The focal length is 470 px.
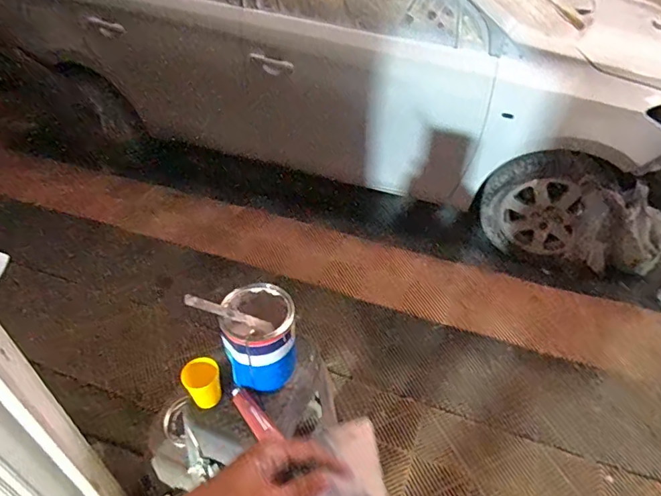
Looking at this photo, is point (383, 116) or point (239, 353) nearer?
point (239, 353)

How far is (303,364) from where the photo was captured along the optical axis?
117.7cm

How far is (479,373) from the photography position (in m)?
1.903

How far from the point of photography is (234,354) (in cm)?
103.6

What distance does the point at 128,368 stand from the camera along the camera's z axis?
188.5cm

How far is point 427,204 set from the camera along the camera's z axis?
7.755 feet

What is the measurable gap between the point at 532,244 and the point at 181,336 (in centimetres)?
168.7

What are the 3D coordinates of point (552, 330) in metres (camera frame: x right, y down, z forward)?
(1.005, 0.371, 2.113)

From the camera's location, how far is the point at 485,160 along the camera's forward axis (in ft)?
6.933

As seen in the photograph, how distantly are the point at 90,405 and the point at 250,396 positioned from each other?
104.5 centimetres

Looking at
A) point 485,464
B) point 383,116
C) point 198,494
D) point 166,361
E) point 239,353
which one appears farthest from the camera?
point 383,116

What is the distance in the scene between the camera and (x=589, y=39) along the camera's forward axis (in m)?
1.994

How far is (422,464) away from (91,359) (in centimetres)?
134.4

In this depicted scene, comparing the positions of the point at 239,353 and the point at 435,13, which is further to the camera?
the point at 435,13

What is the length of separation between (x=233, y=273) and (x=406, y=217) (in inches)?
37.14

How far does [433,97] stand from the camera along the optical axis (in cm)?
210.5

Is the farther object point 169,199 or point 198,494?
point 169,199

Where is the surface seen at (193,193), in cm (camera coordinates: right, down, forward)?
(-71.7, -28.6, 245.3)

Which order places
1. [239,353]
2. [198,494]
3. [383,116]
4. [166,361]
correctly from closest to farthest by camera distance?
[198,494] < [239,353] < [166,361] < [383,116]

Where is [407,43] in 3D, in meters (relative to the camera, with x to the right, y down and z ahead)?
(0.340, -0.900, 2.064)

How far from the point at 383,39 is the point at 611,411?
1.787m

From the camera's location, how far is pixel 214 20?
2.042 meters

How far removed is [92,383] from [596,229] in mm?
2256
